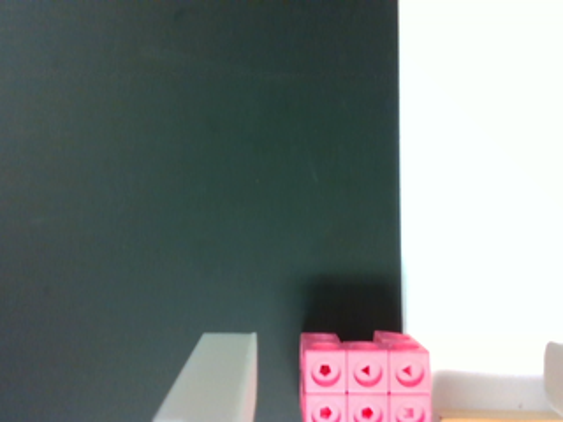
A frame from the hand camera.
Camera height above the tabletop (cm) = 29.5
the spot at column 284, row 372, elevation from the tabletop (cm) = 0.0
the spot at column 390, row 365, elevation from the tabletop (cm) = 4.0
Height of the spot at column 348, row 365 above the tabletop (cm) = 4.0
